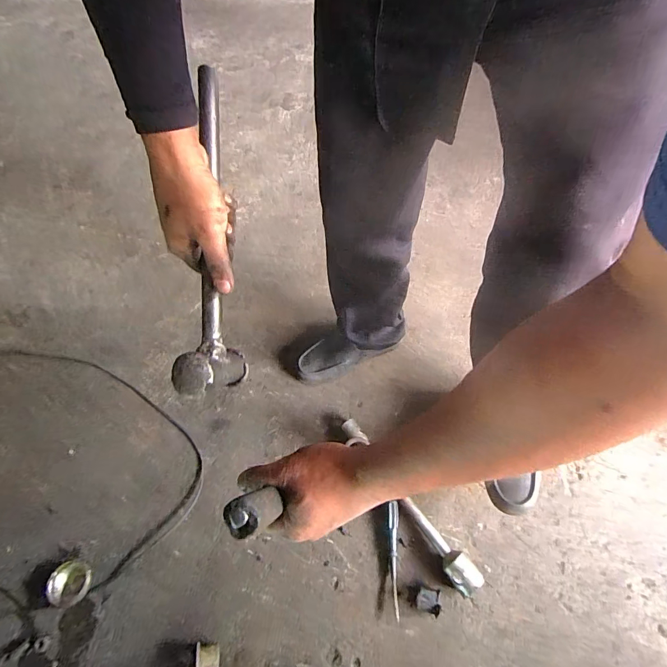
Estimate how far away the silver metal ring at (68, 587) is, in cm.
75.6
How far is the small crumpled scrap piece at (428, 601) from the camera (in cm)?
70.6
